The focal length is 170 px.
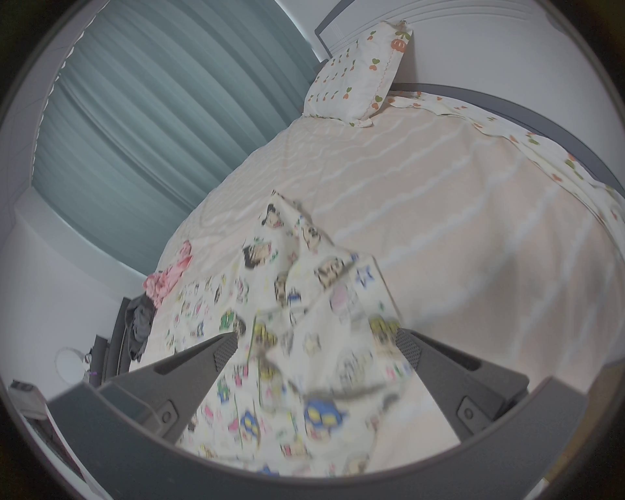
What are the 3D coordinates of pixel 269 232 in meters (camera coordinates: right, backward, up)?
(-0.074, -0.288, 0.031)

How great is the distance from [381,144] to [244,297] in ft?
1.381

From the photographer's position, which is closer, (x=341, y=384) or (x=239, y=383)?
(x=341, y=384)

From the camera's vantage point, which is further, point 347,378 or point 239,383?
point 239,383

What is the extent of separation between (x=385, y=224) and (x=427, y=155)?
0.177 m

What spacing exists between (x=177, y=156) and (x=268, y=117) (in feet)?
2.747

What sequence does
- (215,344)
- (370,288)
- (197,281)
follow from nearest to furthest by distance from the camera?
(215,344) < (370,288) < (197,281)

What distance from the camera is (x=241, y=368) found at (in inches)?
8.16

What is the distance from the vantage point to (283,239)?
26.8 centimetres

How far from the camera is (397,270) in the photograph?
177mm

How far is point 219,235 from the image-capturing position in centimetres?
50.9

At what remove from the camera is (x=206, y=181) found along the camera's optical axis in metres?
1.313

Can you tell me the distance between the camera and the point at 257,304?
24.1cm

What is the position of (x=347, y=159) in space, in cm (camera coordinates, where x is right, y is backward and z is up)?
(7.9, -34.7, 20.4)

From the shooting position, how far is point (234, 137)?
1.130 meters

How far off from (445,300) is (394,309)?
5.3cm

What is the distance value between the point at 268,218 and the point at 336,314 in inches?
8.17

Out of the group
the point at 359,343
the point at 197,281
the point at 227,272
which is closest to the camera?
the point at 359,343

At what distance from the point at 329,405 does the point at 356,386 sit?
3.2 centimetres

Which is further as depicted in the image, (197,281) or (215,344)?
(197,281)

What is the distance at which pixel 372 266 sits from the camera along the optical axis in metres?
0.194

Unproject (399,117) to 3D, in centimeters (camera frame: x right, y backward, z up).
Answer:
(23.7, -35.2, 36.3)

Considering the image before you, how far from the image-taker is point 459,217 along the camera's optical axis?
6.46 inches
